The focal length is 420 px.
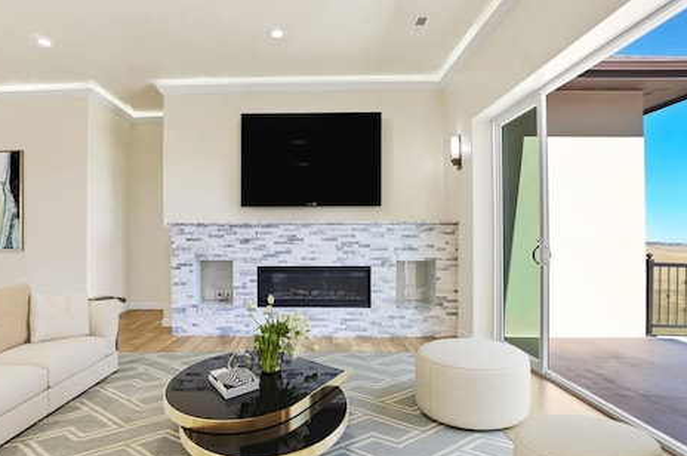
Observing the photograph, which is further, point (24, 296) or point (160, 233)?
point (160, 233)

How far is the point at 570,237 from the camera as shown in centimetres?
521

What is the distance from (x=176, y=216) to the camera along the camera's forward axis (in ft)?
16.9

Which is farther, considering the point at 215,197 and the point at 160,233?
the point at 160,233

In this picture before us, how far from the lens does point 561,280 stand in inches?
204

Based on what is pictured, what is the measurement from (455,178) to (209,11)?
3026mm

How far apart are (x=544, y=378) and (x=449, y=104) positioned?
124 inches

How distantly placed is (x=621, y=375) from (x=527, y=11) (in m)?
2.96

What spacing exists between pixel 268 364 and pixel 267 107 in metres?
3.72

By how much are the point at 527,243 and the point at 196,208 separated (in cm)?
369

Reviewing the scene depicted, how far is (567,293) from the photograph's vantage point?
5.14m

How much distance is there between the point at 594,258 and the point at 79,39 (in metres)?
6.01

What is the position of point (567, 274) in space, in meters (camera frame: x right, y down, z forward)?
(2.61, 0.57, 5.18)

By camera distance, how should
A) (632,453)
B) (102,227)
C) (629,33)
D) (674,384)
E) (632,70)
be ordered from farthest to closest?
1. (102,227)
2. (632,70)
3. (674,384)
4. (629,33)
5. (632,453)

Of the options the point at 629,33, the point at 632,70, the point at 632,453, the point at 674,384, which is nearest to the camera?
the point at 632,453

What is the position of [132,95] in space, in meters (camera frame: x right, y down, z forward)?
(-2.84, -1.76, 5.60)

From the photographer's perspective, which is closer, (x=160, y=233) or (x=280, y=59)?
(x=280, y=59)

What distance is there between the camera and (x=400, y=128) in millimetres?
5331

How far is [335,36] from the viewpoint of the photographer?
4.17m

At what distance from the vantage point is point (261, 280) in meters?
5.03

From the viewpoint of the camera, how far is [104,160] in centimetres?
562

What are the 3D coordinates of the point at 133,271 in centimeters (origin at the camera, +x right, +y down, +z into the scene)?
(-324, 68, 627)

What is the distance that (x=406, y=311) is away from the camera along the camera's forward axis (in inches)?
197
